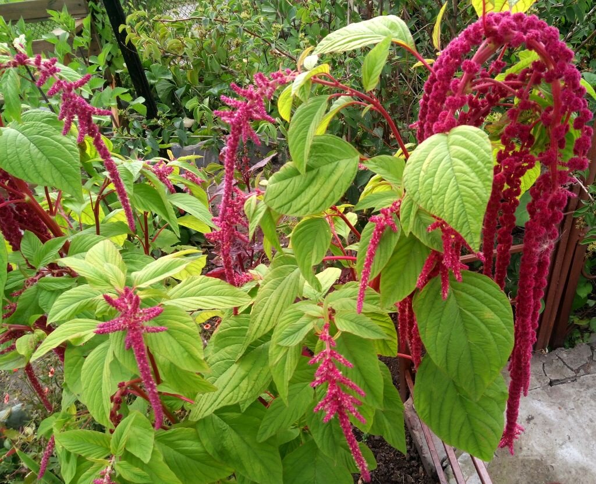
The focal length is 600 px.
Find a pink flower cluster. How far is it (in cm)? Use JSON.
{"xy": [515, 152], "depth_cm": 77.2}
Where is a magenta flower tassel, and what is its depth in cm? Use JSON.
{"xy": [339, 395], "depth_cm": 77.6}
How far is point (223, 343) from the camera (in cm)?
103.3
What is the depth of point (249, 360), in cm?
99.4
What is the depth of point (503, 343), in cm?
81.1
